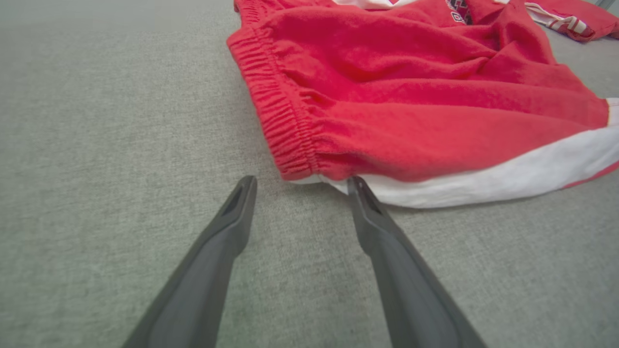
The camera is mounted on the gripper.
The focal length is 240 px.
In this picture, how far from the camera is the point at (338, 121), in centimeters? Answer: 10.8 centimeters
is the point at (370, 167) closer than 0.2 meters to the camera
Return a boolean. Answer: true
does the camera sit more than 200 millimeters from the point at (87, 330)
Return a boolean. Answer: false
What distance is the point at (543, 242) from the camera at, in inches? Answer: 4.8 inches
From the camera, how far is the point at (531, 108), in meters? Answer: 0.151 meters
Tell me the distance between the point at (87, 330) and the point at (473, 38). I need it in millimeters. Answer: 296 millimeters
